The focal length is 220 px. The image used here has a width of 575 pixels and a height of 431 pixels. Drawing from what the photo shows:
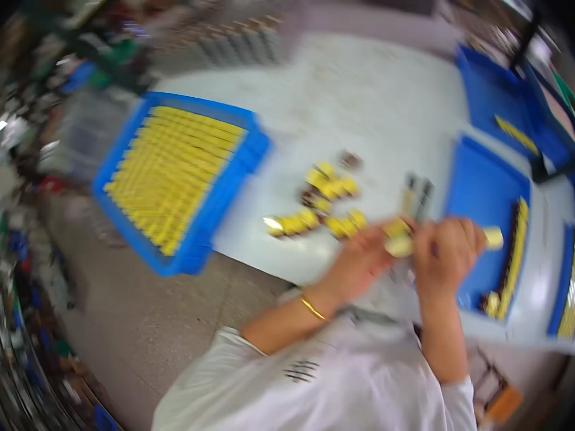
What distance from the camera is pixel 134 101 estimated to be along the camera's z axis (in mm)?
484

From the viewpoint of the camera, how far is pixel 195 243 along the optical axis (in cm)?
36.7

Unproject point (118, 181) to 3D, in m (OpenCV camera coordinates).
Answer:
(-0.465, -0.100, 0.474)

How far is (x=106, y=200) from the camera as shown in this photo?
461mm

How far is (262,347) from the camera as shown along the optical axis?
0.970 ft

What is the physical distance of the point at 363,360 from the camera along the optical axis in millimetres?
213

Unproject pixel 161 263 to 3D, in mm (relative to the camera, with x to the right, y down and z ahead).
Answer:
(-235, 89, 358)

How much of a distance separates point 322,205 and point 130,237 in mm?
405

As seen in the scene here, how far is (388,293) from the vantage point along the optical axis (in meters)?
0.332

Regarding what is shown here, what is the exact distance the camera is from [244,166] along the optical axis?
1.299 ft

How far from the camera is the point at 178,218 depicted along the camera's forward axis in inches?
15.83

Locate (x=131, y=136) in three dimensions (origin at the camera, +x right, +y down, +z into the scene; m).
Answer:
(-0.442, -0.233, 0.487)

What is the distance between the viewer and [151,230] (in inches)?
15.98
